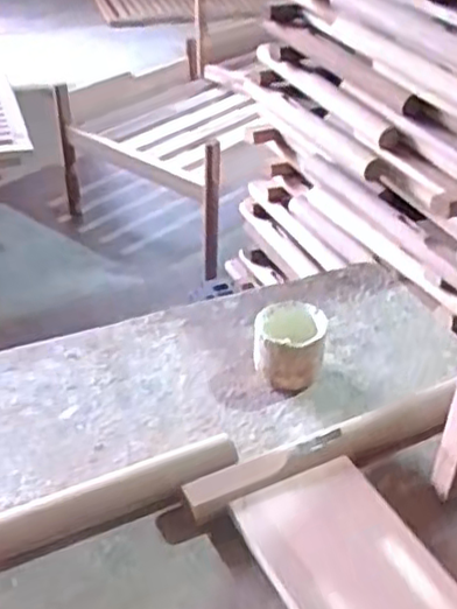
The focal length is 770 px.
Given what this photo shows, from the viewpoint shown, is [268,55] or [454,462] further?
[268,55]

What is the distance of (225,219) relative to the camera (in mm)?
2639

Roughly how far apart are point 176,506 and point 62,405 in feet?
0.73

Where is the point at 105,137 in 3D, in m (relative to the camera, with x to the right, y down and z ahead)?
(-0.396, -0.537, 2.534)

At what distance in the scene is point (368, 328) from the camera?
3.509 ft

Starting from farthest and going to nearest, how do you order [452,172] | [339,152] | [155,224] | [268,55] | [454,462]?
[155,224]
[268,55]
[339,152]
[452,172]
[454,462]

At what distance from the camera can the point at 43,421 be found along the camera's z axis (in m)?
0.90

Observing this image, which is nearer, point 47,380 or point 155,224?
point 47,380

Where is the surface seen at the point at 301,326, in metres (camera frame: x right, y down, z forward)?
(0.090, 0.027, 0.952)

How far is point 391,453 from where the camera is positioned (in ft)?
2.86

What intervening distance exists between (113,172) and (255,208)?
1014 millimetres

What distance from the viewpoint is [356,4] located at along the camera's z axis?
1.40 metres

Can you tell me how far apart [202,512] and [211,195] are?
157.0cm

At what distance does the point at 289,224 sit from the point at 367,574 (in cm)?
112.9

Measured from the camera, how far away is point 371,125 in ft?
4.81

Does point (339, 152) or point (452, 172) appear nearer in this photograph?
point (452, 172)

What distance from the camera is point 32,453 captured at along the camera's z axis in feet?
2.83

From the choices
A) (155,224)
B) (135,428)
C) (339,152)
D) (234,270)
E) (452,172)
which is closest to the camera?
(135,428)

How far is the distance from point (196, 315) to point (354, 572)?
0.47 meters

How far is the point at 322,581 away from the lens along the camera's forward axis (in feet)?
2.33

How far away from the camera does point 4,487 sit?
0.83 metres

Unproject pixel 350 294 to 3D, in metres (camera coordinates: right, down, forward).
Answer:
(0.178, -0.014, 1.126)

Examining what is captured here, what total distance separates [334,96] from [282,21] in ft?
0.70
